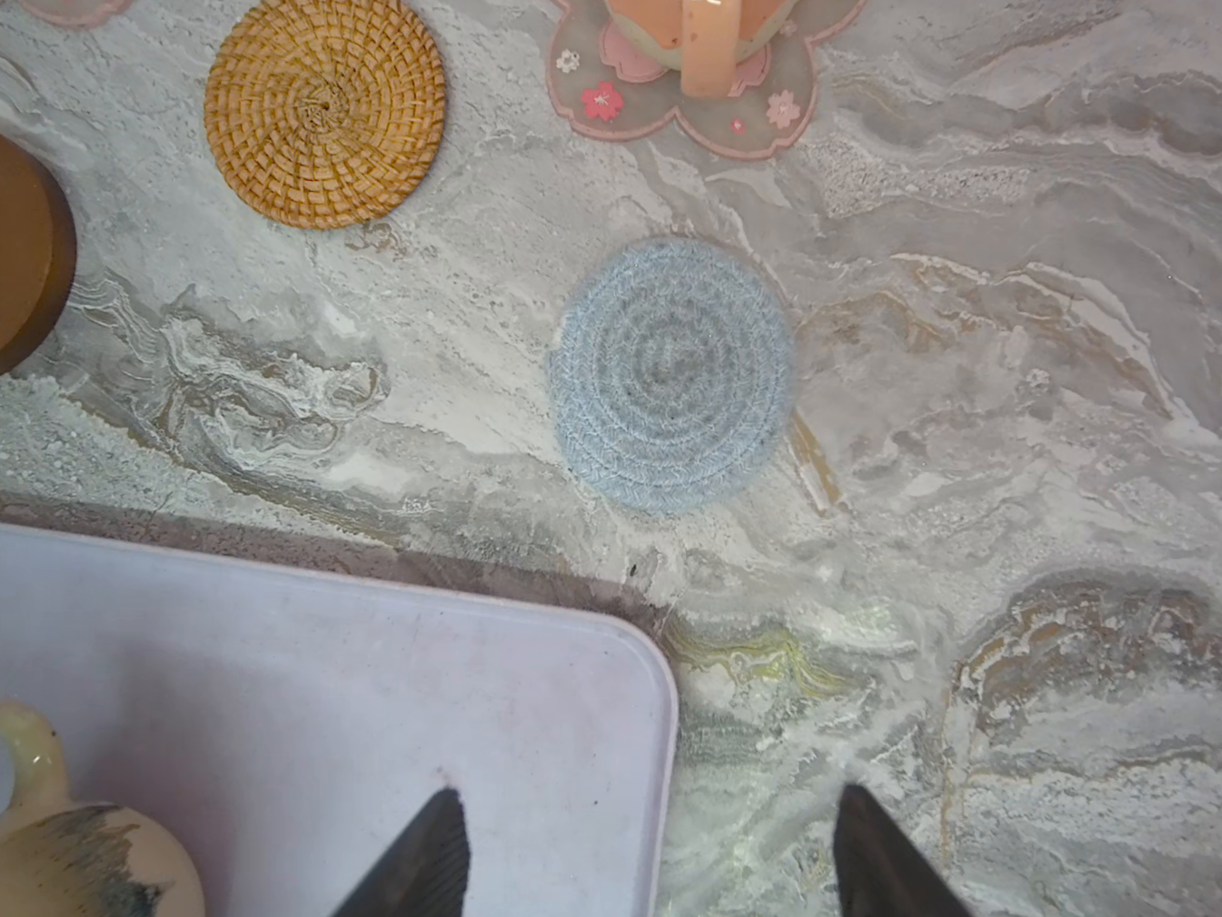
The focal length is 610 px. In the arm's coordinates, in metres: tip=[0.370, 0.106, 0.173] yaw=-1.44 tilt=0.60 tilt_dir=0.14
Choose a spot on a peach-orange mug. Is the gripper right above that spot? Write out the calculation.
Peach-orange mug: at (698, 0)
Where the gripper would land: (645, 666)
Offset right in the image ≈ 0.014 m
Offset up in the image ≈ 0.196 m
Image right, in the arm's axes = (cos(yaw), sin(yaw)) = (cos(-1.44), sin(-1.44)) = (0.130, -0.991)
Image up, in the arm's axes = (-sin(yaw), cos(yaw)) = (0.991, 0.130)
Move = offset right * image right + offset up * image up = 0.014 * (0.130, -0.991) + 0.196 * (0.991, 0.130) = (0.196, 0.012) m
New position = tip + move = (0.370, 0.106) + (0.196, 0.012) = (0.566, 0.118) m
Distance to move = sqrt(0.196^2 + 0.012^2) = 0.196 m
Lined up (within 0.02 m)? 0.196 >= 0.02, so no
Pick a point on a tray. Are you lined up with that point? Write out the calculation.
Tray: at (268, 704)
Where the gripper would land: (645, 666)
Offset right in the image ≈ -0.156 m
Offset up in the image ≈ -0.017 m
Image right, in the arm's axes = (cos(yaw), sin(yaw)) = (cos(-1.44), sin(-1.44)) = (0.130, -0.991)
Image up, in the arm's axes = (-sin(yaw), cos(yaw)) = (0.991, 0.130)
Move = offset right * image right + offset up * image up = -0.156 * (0.130, -0.991) + (-0.017) * (0.991, 0.130) = (-0.037, 0.152) m
New position = tip + move = (0.370, 0.106) + (-0.037, 0.152) = (0.333, 0.258) m
Distance to move = sqrt((-0.037)^2 + 0.152^2) = 0.156 m
Lined up (within 0.02 m)? 0.156 >= 0.02, so no
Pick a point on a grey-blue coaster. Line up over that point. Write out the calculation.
Grey-blue coaster: at (673, 356)
Where the gripper would land: (645, 666)
Offset right in the image ≈ 0.011 m
Offset up in the image ≈ 0.120 m
Image right, in the arm's axes = (cos(yaw), sin(yaw)) = (cos(-1.44), sin(-1.44)) = (0.130, -0.991)
Image up, in the arm's axes = (-sin(yaw), cos(yaw)) = (0.991, 0.130)
Move = offset right * image right + offset up * image up = 0.011 * (0.130, -0.991) + 0.120 * (0.991, 0.130) = (0.120, 0.005) m
New position = tip + move = (0.370, 0.106) + (0.120, 0.005) = (0.490, 0.111) m
Distance to move = sqrt(0.120^2 + 0.005^2) = 0.120 m
Lined up to begin with (within 0.02 m)? 0.120 >= 0.02, so no
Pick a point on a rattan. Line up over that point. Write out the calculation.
Rattan: at (328, 80)
Where the gripper would land: (645, 666)
Offset right in the image ≈ -0.144 m
Offset up in the image ≈ 0.235 m
Image right, in the arm's axes = (cos(yaw), sin(yaw)) = (cos(-1.44), sin(-1.44)) = (0.130, -0.991)
Image up, in the arm's axes = (-sin(yaw), cos(yaw)) = (0.991, 0.130)
Move = offset right * image right + offset up * image up = -0.144 * (0.130, -0.991) + 0.235 * (0.991, 0.130) = (0.214, 0.173) m
New position = tip + move = (0.370, 0.106) + (0.214, 0.173) = (0.584, 0.279) m
Distance to move = sqrt(0.214^2 + 0.173^2) = 0.275 m
Lined up to begin with (within 0.02 m)? 0.275 >= 0.02, so no
